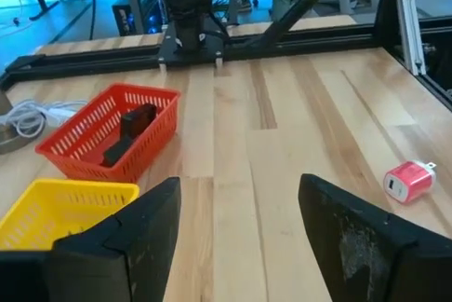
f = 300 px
With fingertips that can travel 20 cm in a straight line, would the gripper fail to reach the red basket at pixel (74, 147)? Answer in JSON.
Answer: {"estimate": true}
Should the gripper go up or down in the frame to approach the yellow basket at pixel (61, 205)? Answer in JSON.
Answer: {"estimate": "down"}
Horizontally, does moving the gripper right lead toward the yellow basket at pixel (61, 205)? Answer in JSON.
Answer: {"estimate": false}
